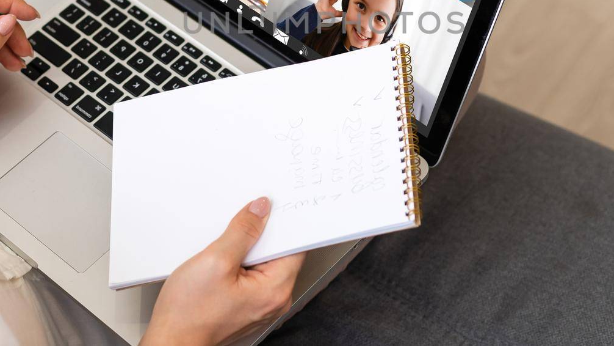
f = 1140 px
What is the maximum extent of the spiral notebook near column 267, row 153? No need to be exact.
approx. 197 mm

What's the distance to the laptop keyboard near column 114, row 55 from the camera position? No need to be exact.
approx. 858 mm

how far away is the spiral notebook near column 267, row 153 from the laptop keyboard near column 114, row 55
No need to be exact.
approx. 190 mm

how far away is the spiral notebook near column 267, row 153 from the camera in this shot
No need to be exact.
approx. 724 mm

